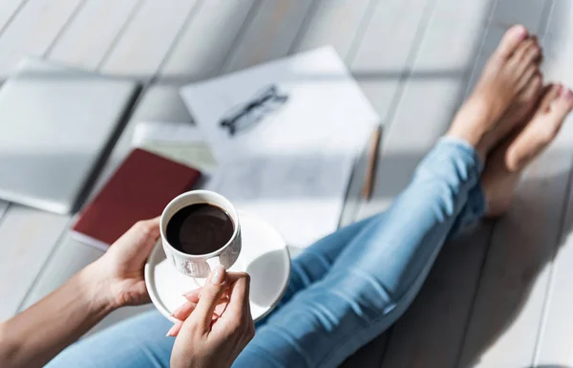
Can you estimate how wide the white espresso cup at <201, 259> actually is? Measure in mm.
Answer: 78 mm
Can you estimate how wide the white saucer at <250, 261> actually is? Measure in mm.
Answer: 155 mm
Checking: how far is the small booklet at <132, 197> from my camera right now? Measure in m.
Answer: 1.257 m
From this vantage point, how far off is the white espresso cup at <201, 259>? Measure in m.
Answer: 0.927 m
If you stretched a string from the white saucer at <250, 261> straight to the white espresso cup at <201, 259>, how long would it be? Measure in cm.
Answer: 10.4 cm
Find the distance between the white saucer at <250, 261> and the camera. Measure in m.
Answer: 1.020 m
